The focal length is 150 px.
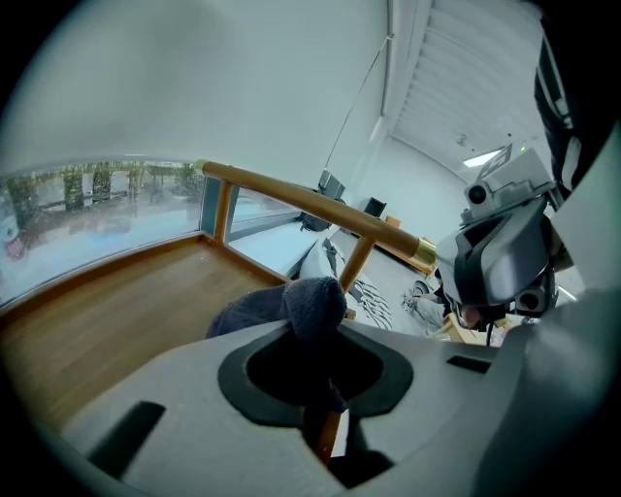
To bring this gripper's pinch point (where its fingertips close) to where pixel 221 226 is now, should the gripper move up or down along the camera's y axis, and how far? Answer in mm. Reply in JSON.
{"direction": "up", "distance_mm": 86}

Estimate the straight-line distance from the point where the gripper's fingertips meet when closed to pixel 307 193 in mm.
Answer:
134

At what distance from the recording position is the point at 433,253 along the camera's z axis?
143 mm

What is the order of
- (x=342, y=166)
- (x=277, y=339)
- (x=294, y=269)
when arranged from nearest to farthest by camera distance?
(x=277, y=339) → (x=294, y=269) → (x=342, y=166)

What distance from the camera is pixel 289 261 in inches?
31.81

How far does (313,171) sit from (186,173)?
0.783 meters

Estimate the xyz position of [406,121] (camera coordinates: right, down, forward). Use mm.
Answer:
(1959, -2553, 2171)

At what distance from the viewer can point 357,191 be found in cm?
325.8

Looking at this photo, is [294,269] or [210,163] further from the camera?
[294,269]

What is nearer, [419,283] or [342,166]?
[342,166]

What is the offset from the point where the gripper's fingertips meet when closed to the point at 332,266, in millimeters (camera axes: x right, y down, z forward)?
(127, 87, 822)

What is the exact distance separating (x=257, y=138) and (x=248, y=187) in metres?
0.378

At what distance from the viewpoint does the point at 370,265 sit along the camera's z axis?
2272 mm

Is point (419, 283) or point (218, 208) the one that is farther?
point (419, 283)

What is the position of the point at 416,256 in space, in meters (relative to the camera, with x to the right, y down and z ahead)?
(0.123, 0.014, 0.150)

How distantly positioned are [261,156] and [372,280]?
6.181ft

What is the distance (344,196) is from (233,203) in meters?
2.677

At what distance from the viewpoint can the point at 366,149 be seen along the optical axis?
8.041 feet

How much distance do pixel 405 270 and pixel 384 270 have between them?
90.8cm

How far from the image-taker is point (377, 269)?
2270mm

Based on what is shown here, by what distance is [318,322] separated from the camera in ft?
0.258

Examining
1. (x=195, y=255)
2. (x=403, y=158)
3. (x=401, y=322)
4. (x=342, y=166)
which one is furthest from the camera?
(x=403, y=158)

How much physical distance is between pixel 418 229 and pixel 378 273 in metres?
2.028

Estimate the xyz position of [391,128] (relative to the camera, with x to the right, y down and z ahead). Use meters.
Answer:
(1.773, -2.580, 2.493)

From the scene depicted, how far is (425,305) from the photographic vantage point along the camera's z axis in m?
1.322

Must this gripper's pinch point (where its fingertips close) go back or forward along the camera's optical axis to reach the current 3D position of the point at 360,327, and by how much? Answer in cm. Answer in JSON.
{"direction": "back", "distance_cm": 2.4}

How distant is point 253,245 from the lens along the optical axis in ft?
2.568
